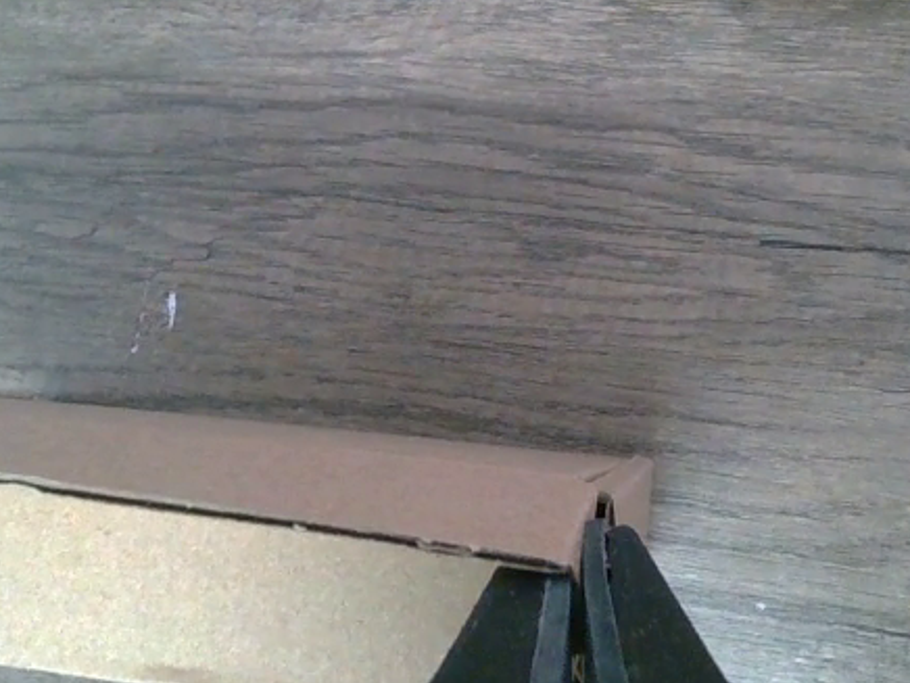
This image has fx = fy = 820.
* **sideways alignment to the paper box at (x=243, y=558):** 4.2 cm to the left
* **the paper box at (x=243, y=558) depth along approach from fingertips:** 0.7 cm
